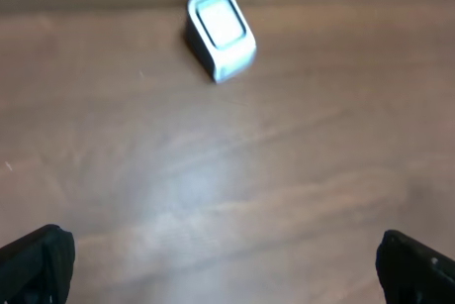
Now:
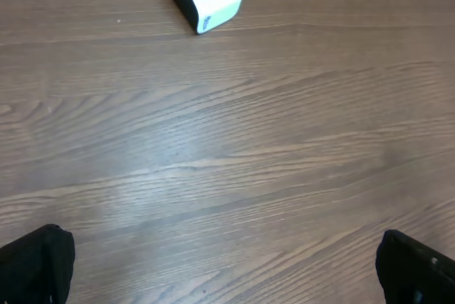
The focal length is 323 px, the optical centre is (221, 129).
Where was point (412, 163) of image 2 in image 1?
[441, 199]
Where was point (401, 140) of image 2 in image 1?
[425, 175]
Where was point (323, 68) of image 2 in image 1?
[340, 107]
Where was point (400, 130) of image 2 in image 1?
[423, 165]
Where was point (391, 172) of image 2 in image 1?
[418, 210]
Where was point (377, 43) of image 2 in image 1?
[392, 79]
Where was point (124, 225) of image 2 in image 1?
[149, 272]
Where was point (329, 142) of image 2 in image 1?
[351, 180]
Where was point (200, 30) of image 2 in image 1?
[217, 79]
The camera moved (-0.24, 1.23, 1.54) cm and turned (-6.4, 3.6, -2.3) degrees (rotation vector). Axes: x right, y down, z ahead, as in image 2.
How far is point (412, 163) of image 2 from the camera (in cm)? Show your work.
Match in image 1: (441, 199)
Lens distortion: small
Corrected for the turn = (441, 199) rotated by (6.4, -3.6, 2.3) degrees = (407, 168)
Disparity in x = 407 - 412 = -5 px, too small to triangulate
Estimated depth ~ 61.6 cm
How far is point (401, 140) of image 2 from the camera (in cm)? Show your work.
Match in image 1: (425, 175)
Lens distortion: small
Corrected for the turn = (425, 175) rotated by (6.4, -3.6, 2.3) degrees = (395, 145)
Disparity in x = 395 - 401 = -6 px, too small to triangulate
Estimated depth ~ 62.1 cm
